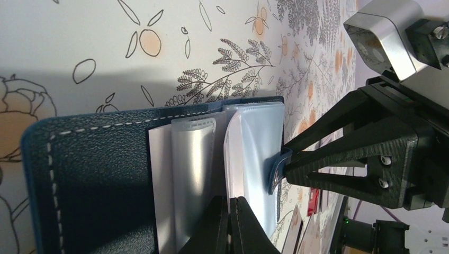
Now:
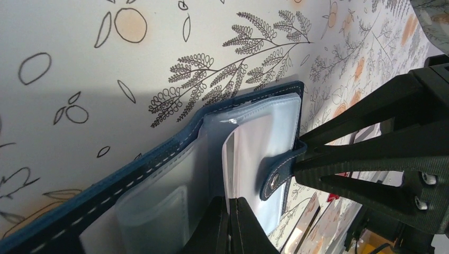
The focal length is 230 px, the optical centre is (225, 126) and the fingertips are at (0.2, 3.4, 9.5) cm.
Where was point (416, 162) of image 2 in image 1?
[376, 148]
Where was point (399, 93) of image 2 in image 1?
[353, 103]
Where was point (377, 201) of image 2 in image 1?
[352, 188]
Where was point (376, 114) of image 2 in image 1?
[338, 121]
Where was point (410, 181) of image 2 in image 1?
[373, 168]
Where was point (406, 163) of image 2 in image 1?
[369, 150]
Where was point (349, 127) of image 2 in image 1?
[321, 133]
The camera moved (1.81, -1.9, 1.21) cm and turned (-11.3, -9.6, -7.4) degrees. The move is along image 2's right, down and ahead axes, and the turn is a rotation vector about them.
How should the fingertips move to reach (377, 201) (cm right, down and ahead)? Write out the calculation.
Same point in image 1: (352, 188)
Lens distortion: small
Without the rotation = (352, 188) rotated by (11.3, 9.6, 7.4) degrees = (394, 165)
Parallax in y = 165 - 201 = -36 px
Pixels from centre = 165 - 126 = 39 px
Depth = (focal length × move down - pixels from centre × move ahead) / parallax = (230 × (-1.9) - 39 × 1.21) / (-36) = (-437 - 47.19) / (-36) = -484.19 / (-36) = 13.4 cm
Right of the camera = (x - centre x) × depth / focal length = (377 - 225) × 13.4 / 230 = 8.9 cm
Down from the camera = (y - centre y) × depth / focal length = (201 - 126) × 13.4 / 230 = 4.4 cm
From the fingertips = (right, down, depth) - fingertips = (8.9, 4.4, 13.4) - (0.2, 3.4, 9.5) = (8.7, 1.0, 3.9) cm
Would the fingertips close on that exact spot? no
